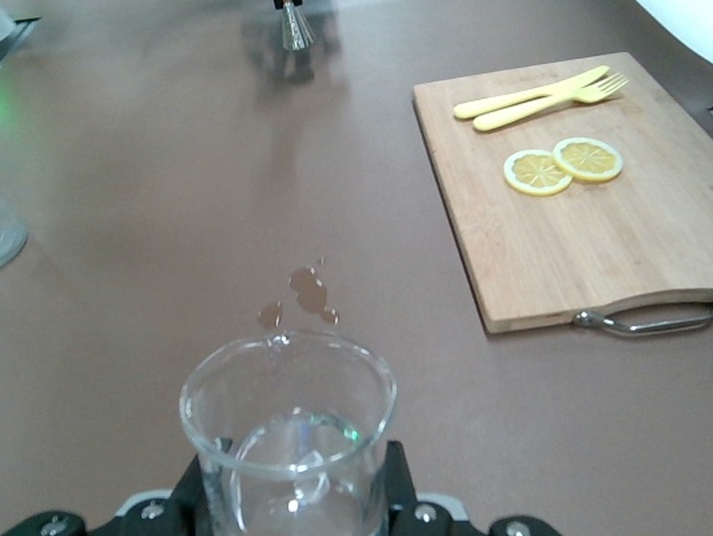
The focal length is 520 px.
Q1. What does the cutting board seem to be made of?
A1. It seems to be made of wood.

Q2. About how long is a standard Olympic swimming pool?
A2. 50 metres

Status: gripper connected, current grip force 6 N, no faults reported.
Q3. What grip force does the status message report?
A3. 6 N

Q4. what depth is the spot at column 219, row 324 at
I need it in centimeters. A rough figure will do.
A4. 41 centimeters

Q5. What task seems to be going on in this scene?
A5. Preparing a drink

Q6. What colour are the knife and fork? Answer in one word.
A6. Yellow

